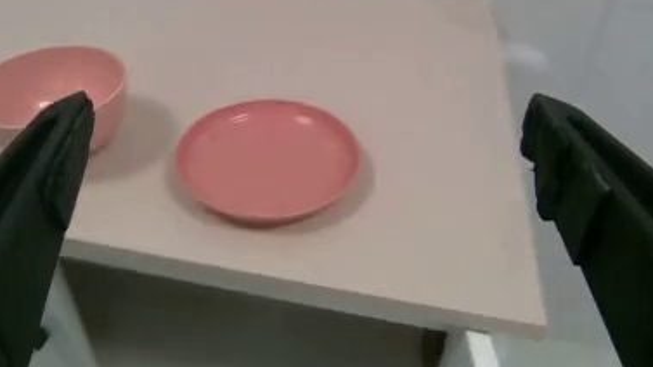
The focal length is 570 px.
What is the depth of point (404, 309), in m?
0.41
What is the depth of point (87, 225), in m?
0.48
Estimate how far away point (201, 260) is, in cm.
44.3
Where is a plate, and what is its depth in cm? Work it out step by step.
Location: (269, 160)
Edge pixels: (181, 184), (357, 140)
Apparent size = √((357 − 181)² + (184 − 140)²) = 181 px
True size ≈ 16.5 cm
Distance from the camera = focal length × true size ÷ apparent size = 570 × 16.5 ÷ 181 = 52.0 cm
